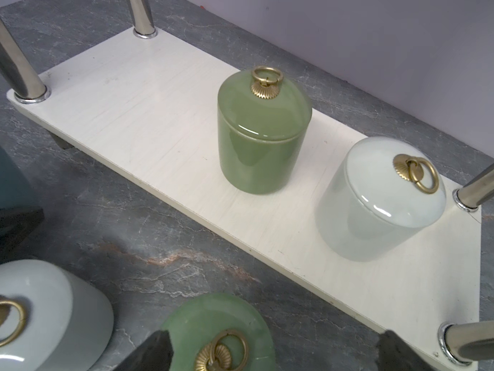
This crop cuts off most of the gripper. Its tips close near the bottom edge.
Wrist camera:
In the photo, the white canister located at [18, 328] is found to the left of the gripper.
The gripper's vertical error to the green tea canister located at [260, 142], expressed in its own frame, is 5.0 cm up.
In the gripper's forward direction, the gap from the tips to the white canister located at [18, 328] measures 3.2 cm.
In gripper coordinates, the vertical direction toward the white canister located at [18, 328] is down.
